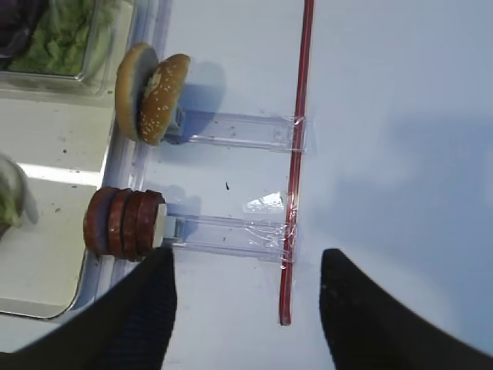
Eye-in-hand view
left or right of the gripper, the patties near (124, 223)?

left

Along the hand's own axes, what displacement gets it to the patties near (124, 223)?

left: 10.7 cm / down: 8.7 cm / forward: 19.0 cm

